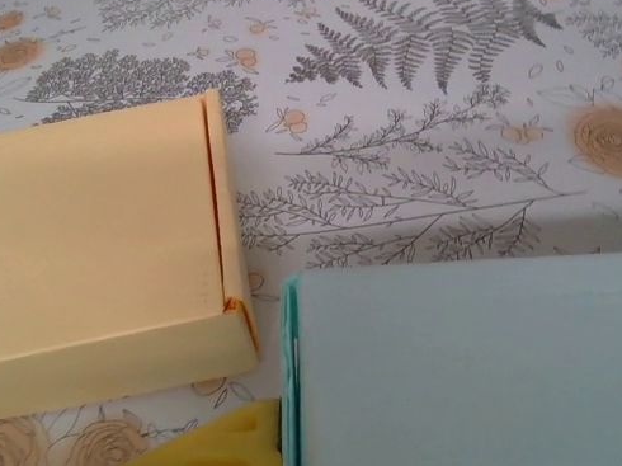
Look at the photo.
Input: Based on this photo, what's the distance between the pale blue panel at pixel (493, 372) and pixel (293, 206)? Answer in a sentence.
Output: My estimate is 15.9cm.
Input: How far away does the pale blue panel at pixel (493, 372) sit from the point where this was shot? Tell me briefly.
Output: Close to 6.8cm.
Input: depth check: pixel (9, 281) vs pixel (531, 338), which is farther
Answer in a sentence.
Output: Pixel (9, 281) is further.
Input: Tell me which of pixel (512, 88) and pixel (293, 206) sits nearer to the lens. Tell me briefly.
Output: Pixel (293, 206), by the look of it.
